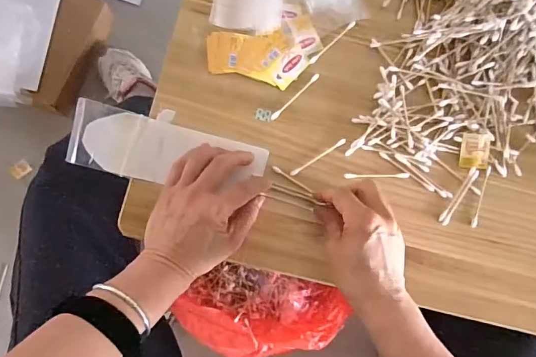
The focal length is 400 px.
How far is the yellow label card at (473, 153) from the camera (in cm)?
47.5
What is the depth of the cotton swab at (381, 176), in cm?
46.0
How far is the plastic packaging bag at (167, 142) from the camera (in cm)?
43.3
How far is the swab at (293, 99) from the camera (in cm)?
45.7
